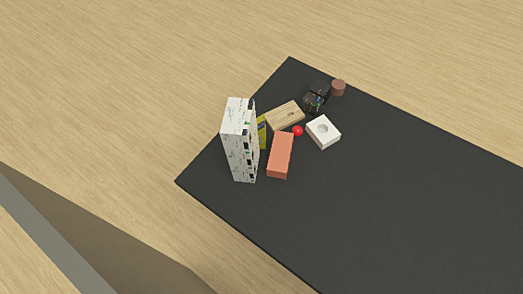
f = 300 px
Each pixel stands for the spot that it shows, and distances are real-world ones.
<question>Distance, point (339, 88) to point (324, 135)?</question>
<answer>0.173 m</answer>
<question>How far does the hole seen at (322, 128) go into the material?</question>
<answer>0.023 m</answer>
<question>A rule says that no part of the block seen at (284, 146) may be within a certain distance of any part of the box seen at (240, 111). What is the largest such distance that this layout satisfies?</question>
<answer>0.028 m</answer>
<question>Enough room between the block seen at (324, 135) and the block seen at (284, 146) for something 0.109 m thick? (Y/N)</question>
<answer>N</answer>
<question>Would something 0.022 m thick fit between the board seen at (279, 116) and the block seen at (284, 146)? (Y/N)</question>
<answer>N</answer>
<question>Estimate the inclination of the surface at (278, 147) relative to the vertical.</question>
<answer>90°</answer>
